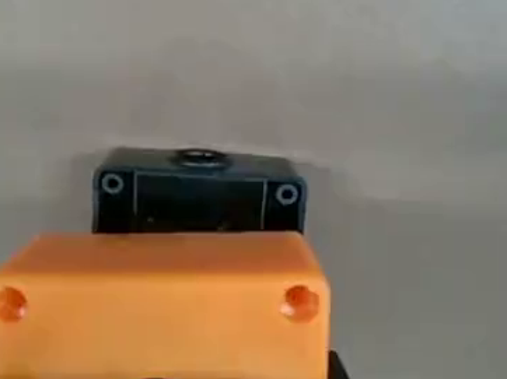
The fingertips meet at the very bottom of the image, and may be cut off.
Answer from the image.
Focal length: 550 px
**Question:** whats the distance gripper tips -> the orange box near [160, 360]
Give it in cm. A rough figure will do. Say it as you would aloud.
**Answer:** Four centimetres

